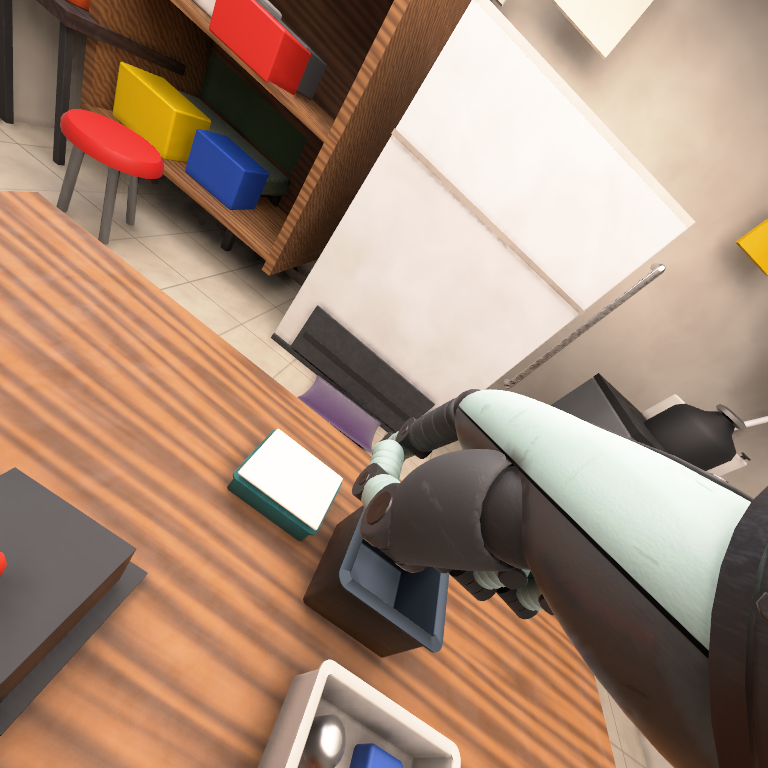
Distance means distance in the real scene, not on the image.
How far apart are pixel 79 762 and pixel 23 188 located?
2.555m

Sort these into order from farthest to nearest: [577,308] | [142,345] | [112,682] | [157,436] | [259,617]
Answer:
[577,308] → [142,345] → [157,436] → [259,617] → [112,682]

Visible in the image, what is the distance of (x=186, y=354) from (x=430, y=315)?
1.376 metres

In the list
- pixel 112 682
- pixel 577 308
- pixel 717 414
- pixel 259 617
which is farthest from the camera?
pixel 717 414

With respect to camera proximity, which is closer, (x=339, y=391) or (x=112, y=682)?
(x=112, y=682)

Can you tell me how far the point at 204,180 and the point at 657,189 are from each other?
243.6 centimetres

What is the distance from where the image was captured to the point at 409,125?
1436 millimetres

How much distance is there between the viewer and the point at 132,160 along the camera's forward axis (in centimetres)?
155.8

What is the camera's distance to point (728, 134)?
6.031 feet

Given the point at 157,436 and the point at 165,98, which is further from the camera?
the point at 165,98

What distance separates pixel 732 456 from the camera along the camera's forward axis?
1654 millimetres

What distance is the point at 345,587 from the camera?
1.406ft

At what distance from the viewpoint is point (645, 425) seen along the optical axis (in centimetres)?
187.9

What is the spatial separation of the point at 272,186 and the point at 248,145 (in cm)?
41.4

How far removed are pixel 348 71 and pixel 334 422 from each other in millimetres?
2273

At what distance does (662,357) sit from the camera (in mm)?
2470

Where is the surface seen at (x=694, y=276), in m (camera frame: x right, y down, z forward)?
(2.110, -0.731, 2.185)

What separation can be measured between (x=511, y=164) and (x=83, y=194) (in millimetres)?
2436

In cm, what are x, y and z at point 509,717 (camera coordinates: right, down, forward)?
(23.2, 61.6, 59.4)

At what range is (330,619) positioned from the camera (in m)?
0.504

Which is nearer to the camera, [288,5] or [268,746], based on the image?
[268,746]

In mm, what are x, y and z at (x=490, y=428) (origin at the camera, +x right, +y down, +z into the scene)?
(30, 13, 90)

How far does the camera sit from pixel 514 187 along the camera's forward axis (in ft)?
4.733
